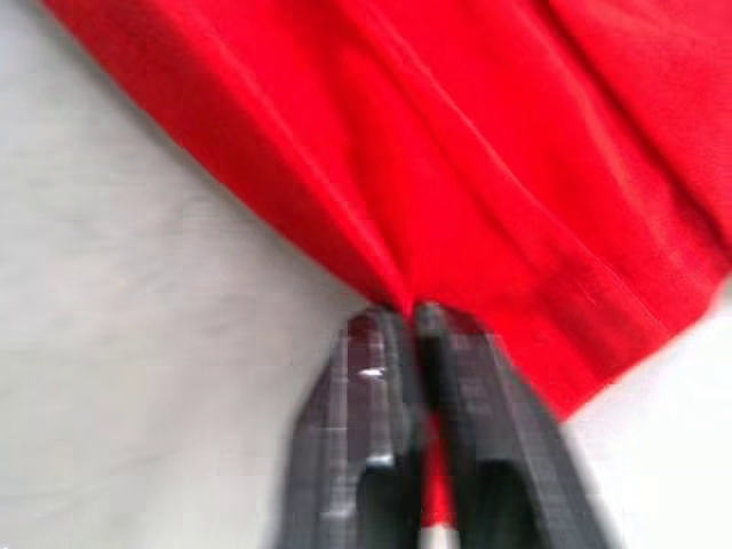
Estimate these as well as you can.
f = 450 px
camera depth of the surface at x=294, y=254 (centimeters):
9.9
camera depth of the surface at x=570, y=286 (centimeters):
10.2
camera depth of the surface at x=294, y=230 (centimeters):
9.5
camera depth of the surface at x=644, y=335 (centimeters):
10.2
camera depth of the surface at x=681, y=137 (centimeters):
11.0
